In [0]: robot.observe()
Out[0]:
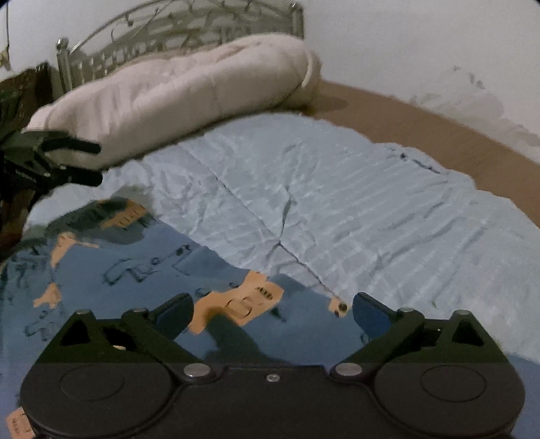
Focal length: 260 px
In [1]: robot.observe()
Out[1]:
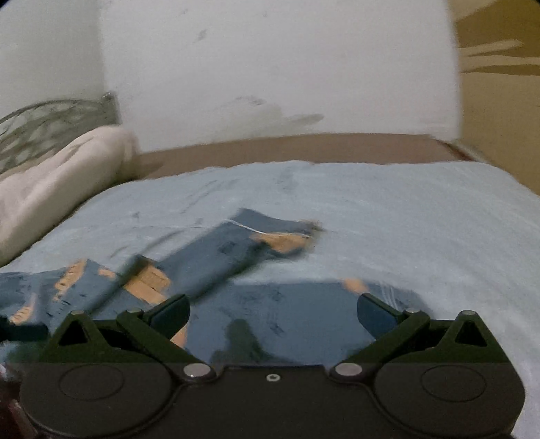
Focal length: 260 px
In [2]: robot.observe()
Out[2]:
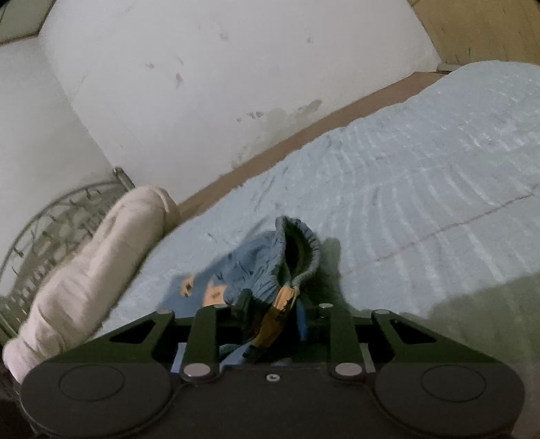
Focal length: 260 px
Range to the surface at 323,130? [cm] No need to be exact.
103
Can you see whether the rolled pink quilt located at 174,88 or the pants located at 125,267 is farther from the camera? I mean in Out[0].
rolled pink quilt
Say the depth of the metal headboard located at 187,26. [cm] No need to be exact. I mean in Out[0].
112
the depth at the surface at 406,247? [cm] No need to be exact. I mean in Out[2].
17
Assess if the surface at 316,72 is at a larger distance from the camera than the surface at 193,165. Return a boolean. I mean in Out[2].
False
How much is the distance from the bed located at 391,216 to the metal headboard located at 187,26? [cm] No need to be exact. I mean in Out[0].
153
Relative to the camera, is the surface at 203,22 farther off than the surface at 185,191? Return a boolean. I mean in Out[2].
False
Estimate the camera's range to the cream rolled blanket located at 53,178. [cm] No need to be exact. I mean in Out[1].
58
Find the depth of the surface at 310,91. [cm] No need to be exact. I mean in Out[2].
127
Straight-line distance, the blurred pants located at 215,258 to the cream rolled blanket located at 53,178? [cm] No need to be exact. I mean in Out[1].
71
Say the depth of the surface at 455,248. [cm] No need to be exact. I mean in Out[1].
24
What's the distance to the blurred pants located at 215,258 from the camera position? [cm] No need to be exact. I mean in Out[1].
28
